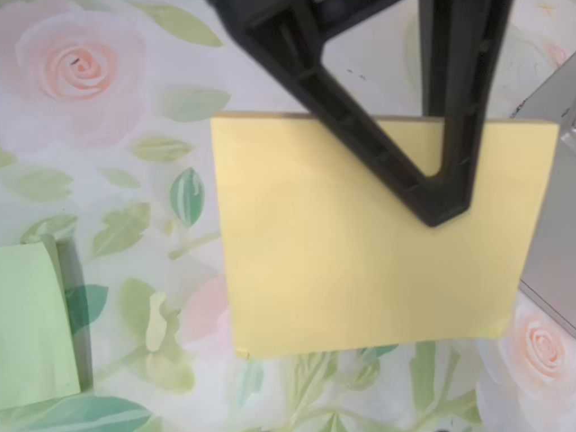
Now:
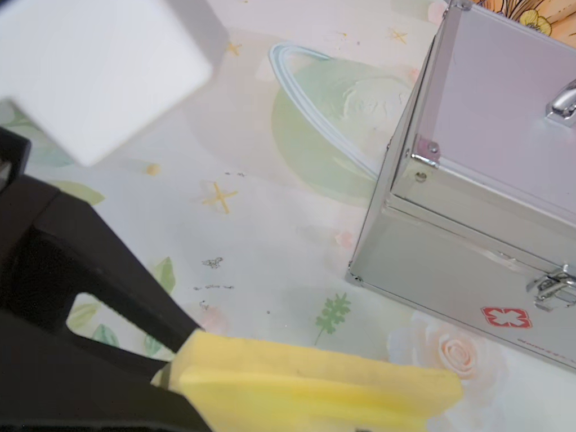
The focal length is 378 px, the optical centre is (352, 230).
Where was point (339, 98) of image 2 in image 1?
hidden
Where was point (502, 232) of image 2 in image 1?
out of view
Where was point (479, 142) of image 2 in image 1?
out of view
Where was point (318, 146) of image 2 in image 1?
hidden
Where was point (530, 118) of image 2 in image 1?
out of view
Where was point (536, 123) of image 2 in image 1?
out of view
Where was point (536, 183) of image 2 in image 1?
out of view
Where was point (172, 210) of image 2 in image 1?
hidden
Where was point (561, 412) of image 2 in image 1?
out of view
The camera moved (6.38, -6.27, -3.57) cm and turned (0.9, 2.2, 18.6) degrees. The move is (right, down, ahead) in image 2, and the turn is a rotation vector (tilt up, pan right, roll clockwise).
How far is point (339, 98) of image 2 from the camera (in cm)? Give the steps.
Match in image 1: hidden, so can't triangulate
Depth ~ 42.9 cm
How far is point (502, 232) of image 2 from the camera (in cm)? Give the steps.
Match in image 1: out of view, so can't triangulate
Depth ~ 22.5 cm
